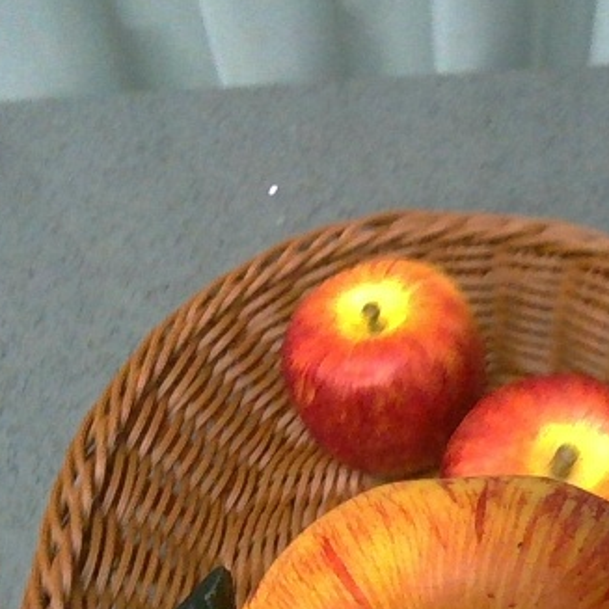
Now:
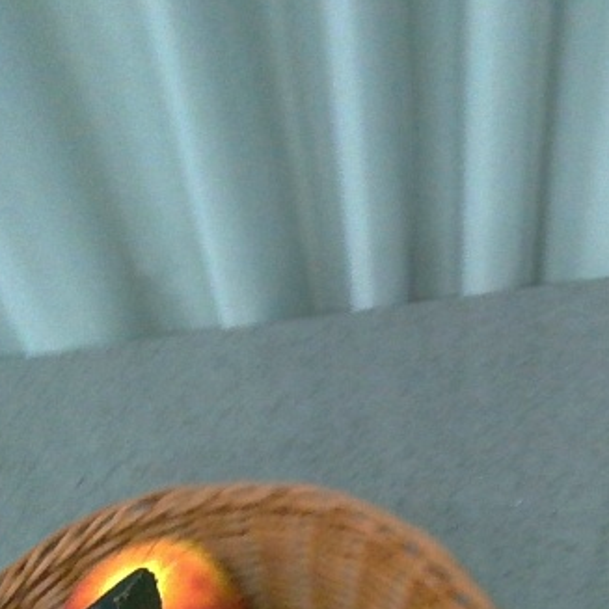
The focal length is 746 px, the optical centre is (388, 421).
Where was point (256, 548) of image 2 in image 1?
[495, 293]
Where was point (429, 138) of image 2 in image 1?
out of view
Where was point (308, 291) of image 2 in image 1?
[538, 39]
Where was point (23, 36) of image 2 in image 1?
out of view
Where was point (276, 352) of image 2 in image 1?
[499, 104]
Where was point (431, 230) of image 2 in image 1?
out of view
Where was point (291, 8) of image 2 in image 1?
out of view
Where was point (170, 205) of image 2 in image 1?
out of view
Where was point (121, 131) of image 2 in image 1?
out of view
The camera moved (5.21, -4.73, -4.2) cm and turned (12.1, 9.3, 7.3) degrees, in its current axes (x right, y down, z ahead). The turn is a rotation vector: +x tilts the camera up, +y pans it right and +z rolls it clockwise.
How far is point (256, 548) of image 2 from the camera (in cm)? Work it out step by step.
Match in image 1: (495, 293)
Lens distortion: small
Corrected for the turn = (495, 293) rotated by (-12.1, -9.3, -7.3) degrees = (366, 448)
Parallax in x = 366 − 256 = 110 px
Pixels from centre = 366 − 388 = -22 px
Depth = (focal length × move right − pixels from centre × move ahead) ÷ parallax = (746 × 5.21 − (-22) × (-4.2)) ÷ 110 = (3886.66 − 92.4) ÷ 110 = 3794.26 ÷ 110 = 34.5 cm
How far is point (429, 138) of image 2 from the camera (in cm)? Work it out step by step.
Match in image 1: out of view, so can't triangulate
Depth by eye ≈ 51.1 cm
